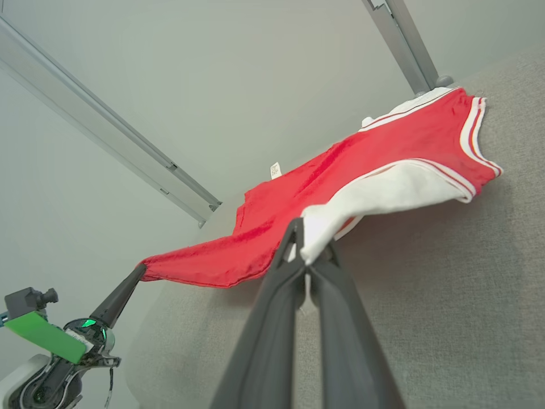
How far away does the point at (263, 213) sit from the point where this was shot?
approximately 46.4cm
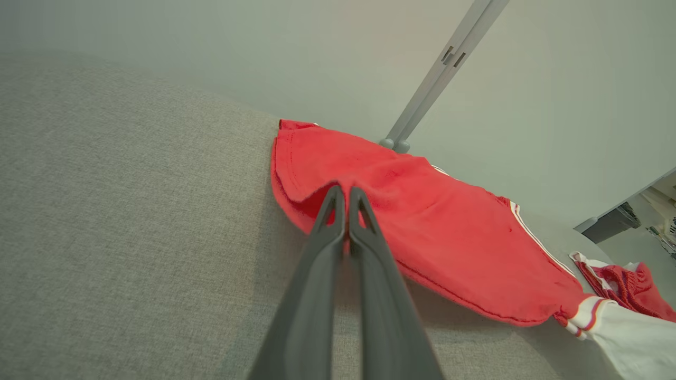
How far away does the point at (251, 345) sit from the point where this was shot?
approximately 15.0cm
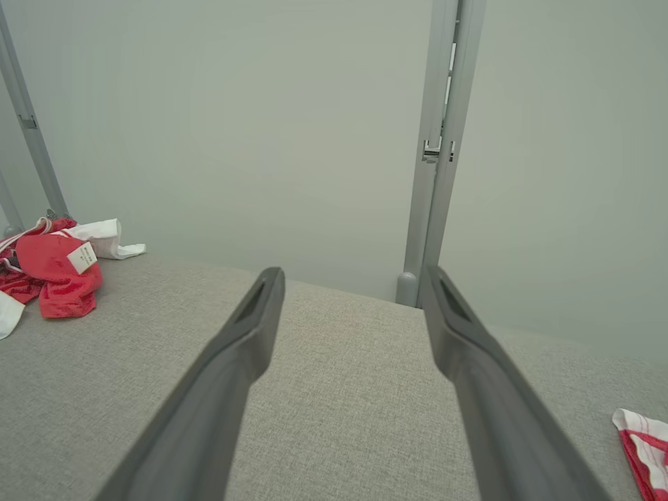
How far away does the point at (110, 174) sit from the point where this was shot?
approximately 80.9cm
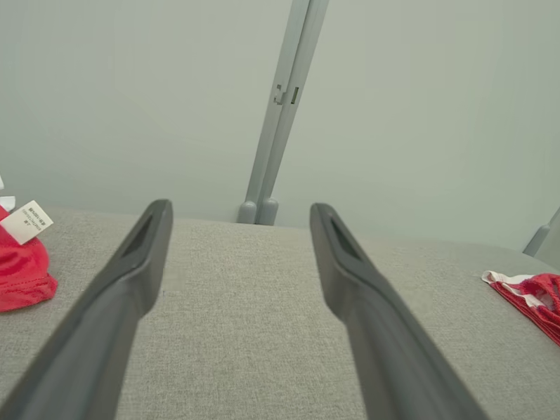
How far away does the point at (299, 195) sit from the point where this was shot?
approximately 80.4cm
